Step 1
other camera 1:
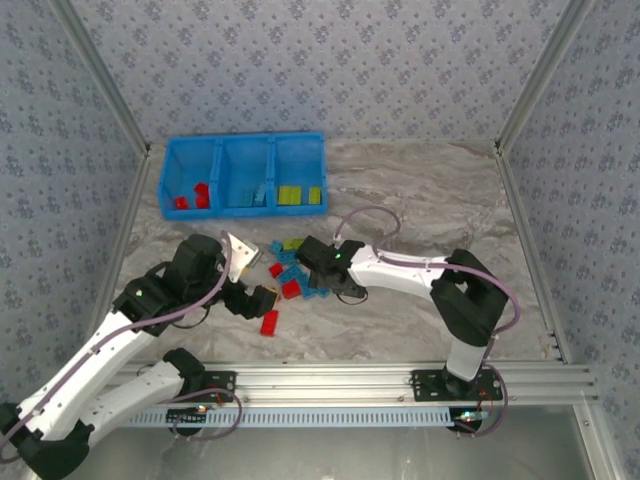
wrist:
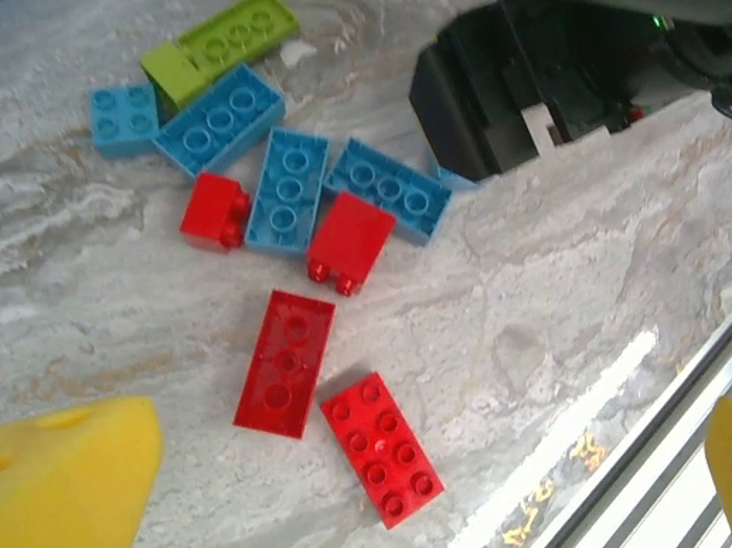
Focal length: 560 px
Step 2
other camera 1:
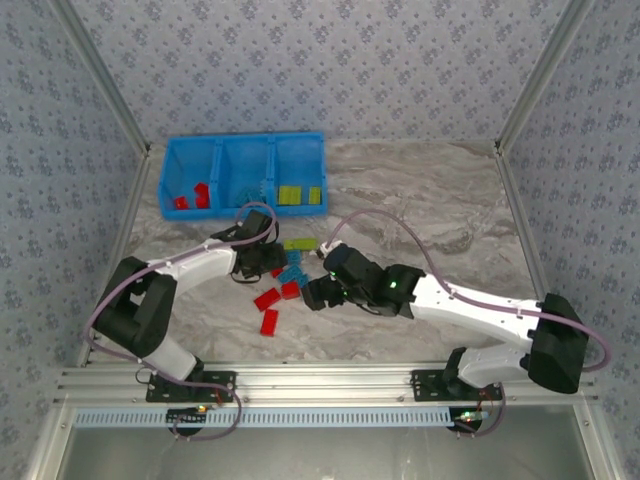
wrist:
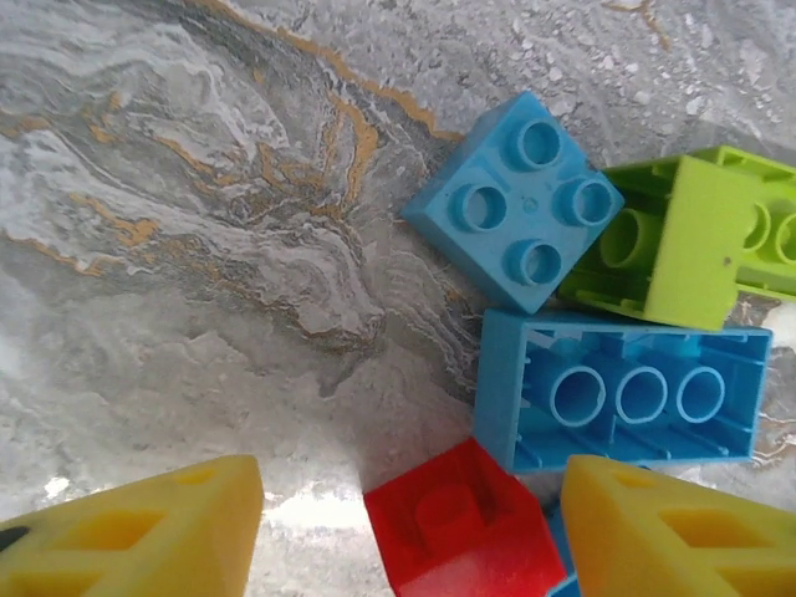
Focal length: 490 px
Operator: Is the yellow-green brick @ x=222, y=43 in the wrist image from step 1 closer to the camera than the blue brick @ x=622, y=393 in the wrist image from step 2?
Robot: no
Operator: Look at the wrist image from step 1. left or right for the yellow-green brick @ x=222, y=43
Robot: left
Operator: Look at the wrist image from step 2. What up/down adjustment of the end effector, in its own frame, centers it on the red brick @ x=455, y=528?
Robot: 0.8 centimeters down
